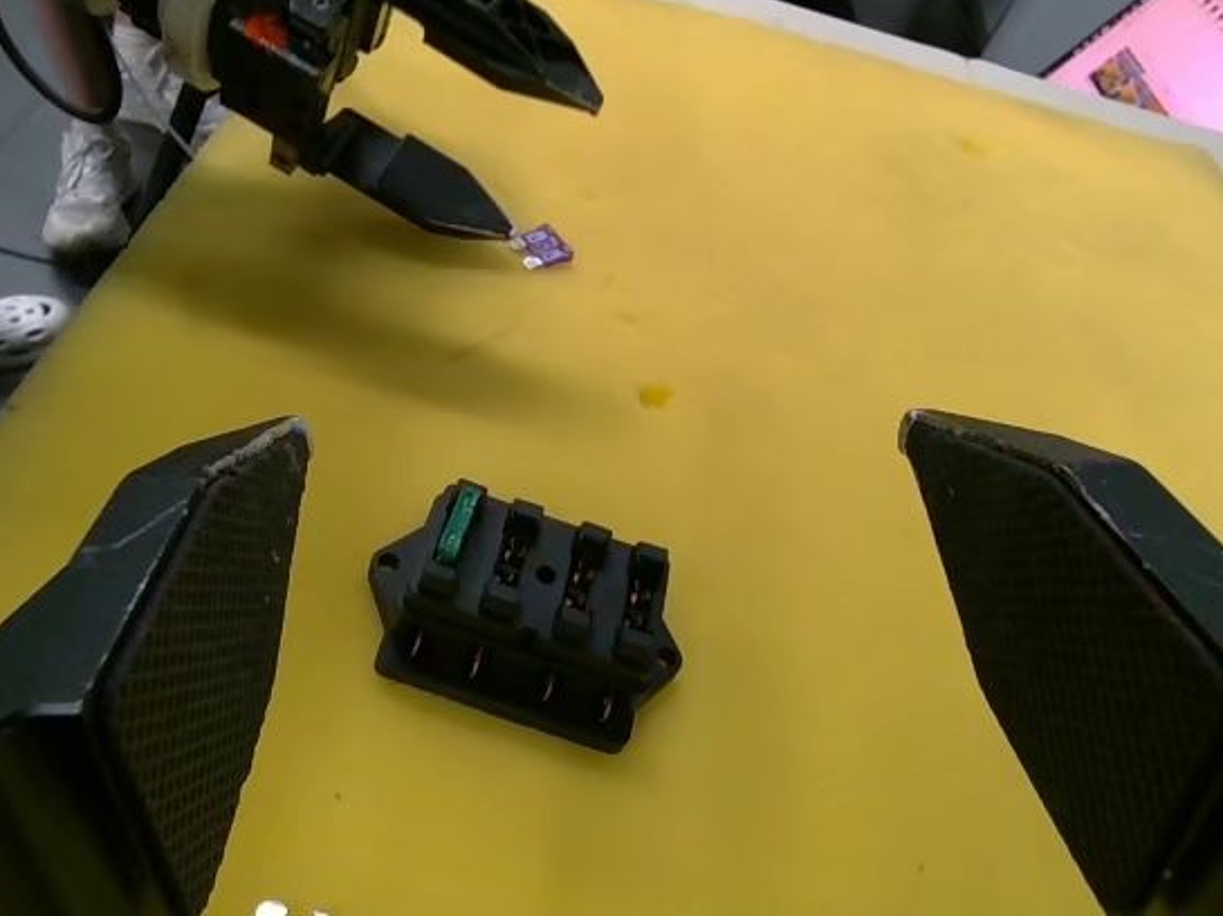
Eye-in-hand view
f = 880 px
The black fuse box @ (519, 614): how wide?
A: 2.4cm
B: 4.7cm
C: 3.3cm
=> B
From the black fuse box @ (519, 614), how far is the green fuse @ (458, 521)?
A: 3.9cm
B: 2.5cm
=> B
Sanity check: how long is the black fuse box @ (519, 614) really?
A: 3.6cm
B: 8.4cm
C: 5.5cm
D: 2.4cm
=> B
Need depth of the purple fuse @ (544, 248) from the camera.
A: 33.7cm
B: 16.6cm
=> A
